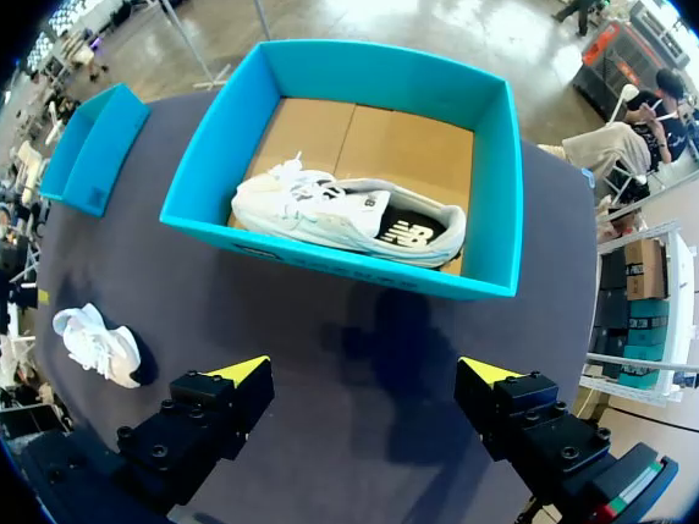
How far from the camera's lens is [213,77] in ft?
4.678

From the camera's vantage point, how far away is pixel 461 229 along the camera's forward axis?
0.233 meters

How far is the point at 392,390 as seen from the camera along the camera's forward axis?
0.320m

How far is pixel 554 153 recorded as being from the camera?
0.999 meters

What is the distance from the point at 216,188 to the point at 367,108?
0.276 meters

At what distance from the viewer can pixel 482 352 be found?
32.2cm

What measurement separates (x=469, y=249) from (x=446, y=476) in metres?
0.370

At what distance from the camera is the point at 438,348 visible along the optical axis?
32.7 centimetres

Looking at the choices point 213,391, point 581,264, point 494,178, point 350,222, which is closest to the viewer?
point 213,391

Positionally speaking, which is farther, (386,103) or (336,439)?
(386,103)

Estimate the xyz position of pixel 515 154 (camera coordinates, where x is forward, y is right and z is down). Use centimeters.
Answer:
(22.3, 18.0, -12.1)

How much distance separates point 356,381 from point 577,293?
415 mm

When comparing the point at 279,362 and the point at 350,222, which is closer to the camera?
the point at 350,222

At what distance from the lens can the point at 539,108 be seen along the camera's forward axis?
4.280ft

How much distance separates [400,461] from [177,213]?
0.453 m

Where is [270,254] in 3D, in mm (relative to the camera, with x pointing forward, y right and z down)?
(286, -90, -9)

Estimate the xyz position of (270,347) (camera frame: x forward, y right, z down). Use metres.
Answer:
(0.336, -0.112, 0.119)

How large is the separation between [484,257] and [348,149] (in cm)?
25.3

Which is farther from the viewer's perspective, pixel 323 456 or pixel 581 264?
pixel 581 264

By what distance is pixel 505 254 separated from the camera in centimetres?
22.4

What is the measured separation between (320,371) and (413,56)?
45.2cm

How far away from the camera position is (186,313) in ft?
1.145

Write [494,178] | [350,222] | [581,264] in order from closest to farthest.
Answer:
[350,222]
[494,178]
[581,264]
